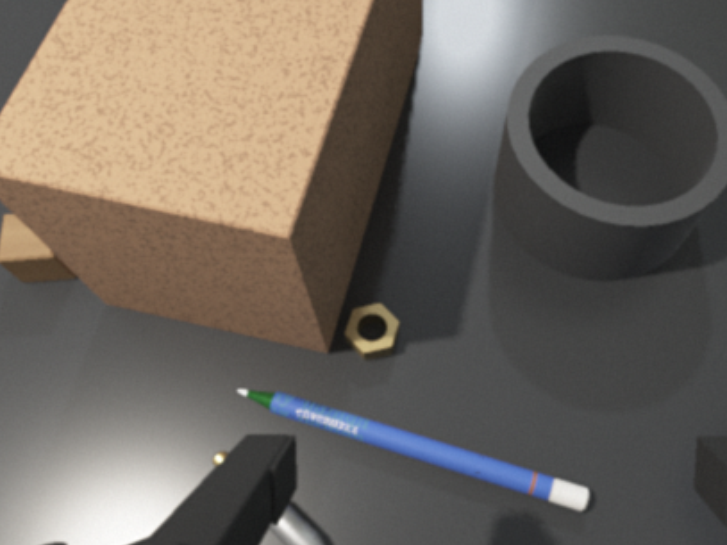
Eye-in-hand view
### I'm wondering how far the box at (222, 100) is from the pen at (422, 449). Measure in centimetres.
Estimated: 14.0 centimetres.

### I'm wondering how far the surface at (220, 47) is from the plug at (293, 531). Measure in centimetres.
Estimated: 16.4 centimetres.

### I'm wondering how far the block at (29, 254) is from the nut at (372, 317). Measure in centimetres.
Estimated: 13.7 centimetres.

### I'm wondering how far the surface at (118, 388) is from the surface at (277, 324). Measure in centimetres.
Estimated: 7.1 centimetres.

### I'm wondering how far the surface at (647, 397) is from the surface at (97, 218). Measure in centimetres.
Estimated: 21.1 centimetres.

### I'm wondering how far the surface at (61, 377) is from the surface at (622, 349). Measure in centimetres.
Estimated: 22.8 centimetres.

